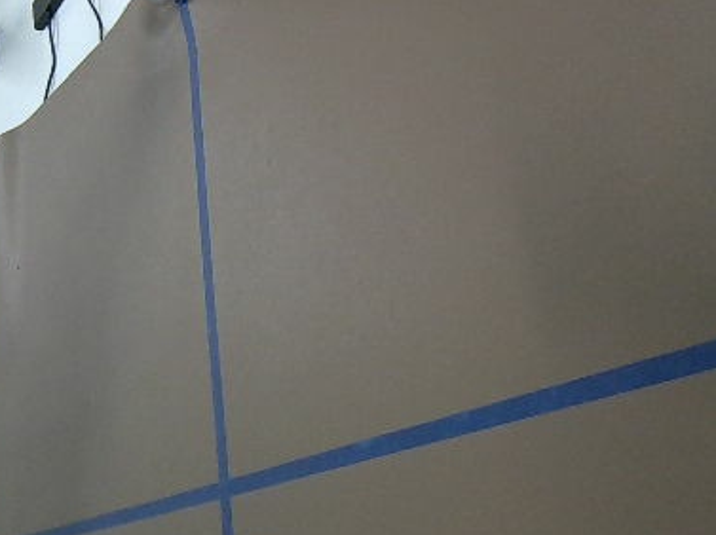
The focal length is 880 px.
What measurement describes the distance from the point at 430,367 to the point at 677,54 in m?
0.18

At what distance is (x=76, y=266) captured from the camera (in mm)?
728

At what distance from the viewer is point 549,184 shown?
38.4cm

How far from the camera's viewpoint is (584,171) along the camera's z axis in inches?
14.66

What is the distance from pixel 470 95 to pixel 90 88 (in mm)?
448

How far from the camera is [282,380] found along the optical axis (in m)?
0.50

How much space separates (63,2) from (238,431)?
79.5 centimetres

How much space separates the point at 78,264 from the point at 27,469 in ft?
0.59

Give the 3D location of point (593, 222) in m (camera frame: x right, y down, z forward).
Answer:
(0.098, -0.019, 0.365)

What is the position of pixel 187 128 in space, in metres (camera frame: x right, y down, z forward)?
(-0.123, -0.101, 0.624)

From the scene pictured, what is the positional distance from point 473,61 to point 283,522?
0.27 metres

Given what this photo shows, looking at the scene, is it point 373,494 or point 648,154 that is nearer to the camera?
point 648,154

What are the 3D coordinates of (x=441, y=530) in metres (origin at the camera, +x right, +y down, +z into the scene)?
(0.038, 0.119, 0.405)

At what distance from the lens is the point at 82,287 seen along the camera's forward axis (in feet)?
2.34

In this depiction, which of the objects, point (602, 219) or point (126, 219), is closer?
point (602, 219)

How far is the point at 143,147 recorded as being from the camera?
0.67m

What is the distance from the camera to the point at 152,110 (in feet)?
2.19

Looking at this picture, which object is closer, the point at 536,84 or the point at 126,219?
the point at 536,84

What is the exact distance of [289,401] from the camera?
49.7 cm

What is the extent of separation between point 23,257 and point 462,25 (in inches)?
21.22

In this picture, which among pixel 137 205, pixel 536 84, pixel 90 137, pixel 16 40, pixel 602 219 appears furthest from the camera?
pixel 16 40

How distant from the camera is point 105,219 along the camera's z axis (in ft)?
2.30

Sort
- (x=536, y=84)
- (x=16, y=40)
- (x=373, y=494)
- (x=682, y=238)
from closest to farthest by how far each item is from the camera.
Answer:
(x=682, y=238) < (x=536, y=84) < (x=373, y=494) < (x=16, y=40)
